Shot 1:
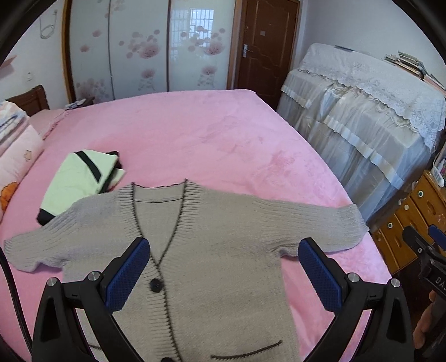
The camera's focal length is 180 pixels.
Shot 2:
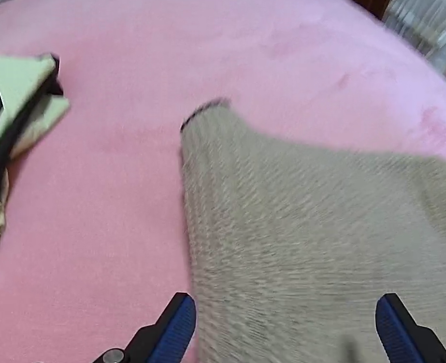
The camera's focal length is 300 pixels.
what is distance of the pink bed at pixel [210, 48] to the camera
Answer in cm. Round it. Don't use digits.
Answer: forty-eight centimetres
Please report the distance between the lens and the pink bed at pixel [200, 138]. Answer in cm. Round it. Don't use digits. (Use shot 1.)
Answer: seventy-three centimetres
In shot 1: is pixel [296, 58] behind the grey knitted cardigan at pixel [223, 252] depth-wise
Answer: yes
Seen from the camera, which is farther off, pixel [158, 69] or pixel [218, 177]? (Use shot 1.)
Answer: pixel [158, 69]
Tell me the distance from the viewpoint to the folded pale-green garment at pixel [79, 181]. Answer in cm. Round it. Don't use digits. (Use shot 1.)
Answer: forty-four centimetres
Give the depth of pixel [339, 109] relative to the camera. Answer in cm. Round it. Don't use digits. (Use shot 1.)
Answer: ninety-seven centimetres
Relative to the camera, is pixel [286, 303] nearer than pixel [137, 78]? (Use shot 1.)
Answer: yes
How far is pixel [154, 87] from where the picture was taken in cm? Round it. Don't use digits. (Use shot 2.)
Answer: thirty-eight centimetres
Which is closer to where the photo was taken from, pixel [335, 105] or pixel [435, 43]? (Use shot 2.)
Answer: pixel [335, 105]
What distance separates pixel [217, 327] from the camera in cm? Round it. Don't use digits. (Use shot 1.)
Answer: twenty-four centimetres
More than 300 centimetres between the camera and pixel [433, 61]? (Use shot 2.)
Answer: no
